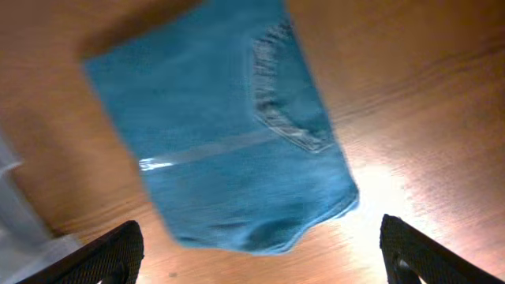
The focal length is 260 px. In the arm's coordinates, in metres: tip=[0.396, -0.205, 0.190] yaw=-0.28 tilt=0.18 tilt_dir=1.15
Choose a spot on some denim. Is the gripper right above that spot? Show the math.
Denim: at (229, 142)
Where the gripper would land: (246, 132)
Gap right in the picture ≈ -0.019 m
Gap up in the picture ≈ -0.012 m
Picture right, in the arm's axes = (cos(yaw), sin(yaw)) = (cos(-0.28), sin(-0.28)) = (0.961, -0.276)
Picture up, in the arm's axes = (-sin(yaw), cos(yaw)) = (0.276, 0.961)
Move = gap right · picture right + gap up · picture up = -0.019 · (0.961, -0.276) + (-0.012) · (0.276, 0.961) = (-0.022, -0.006) m
New position = tip + move = (0.396, -0.205) + (-0.022, -0.006) = (0.374, -0.211) m
Distance to move = √((-0.022)² + (-0.006)²) = 0.023 m
Lined up (within 0.02 m)? 0.023 ≥ 0.02, so no
